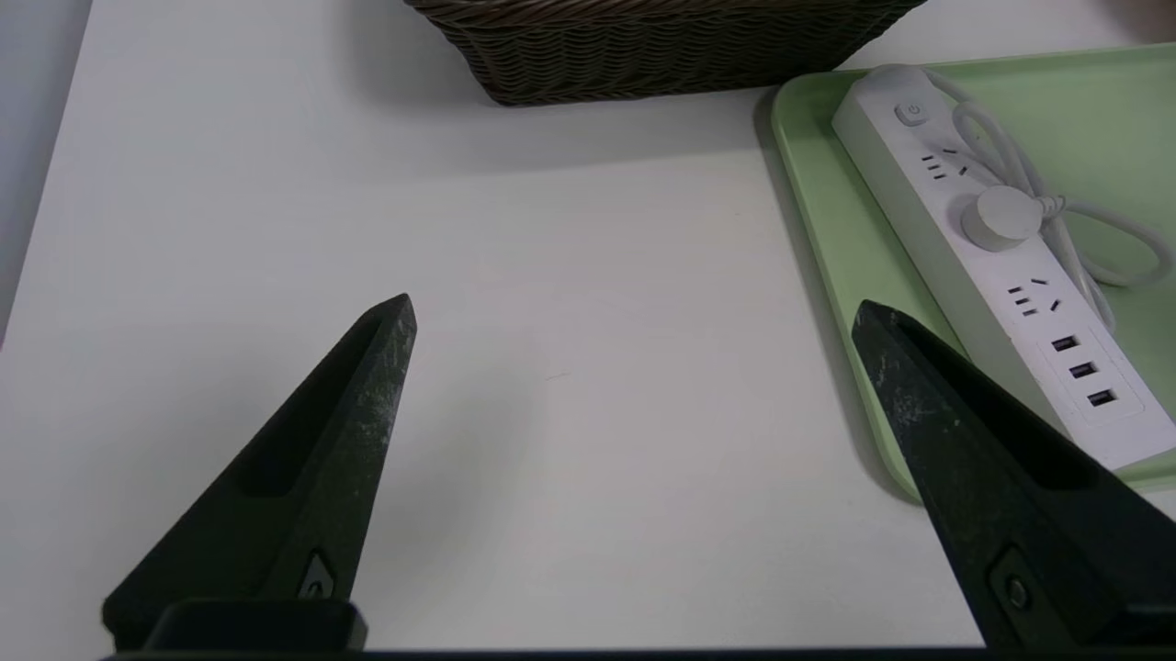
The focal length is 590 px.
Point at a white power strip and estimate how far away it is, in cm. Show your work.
Position in the image: (1026, 324)
Opposite edges: (855, 84), (1125, 464)
Size in the image = √((1125 − 855)² + (464 − 84)²) = 466 px
Actual size ≈ 23.2 cm
Depth = focal length × actual size ÷ size in the image = 590 × 23.2 ÷ 466 = 29.4 cm
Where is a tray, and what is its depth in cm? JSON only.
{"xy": [1084, 104], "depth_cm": 37.8}
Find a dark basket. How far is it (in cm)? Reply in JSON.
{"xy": [553, 51], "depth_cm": 31.2}
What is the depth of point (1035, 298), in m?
0.286
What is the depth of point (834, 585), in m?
0.262
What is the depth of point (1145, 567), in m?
0.066
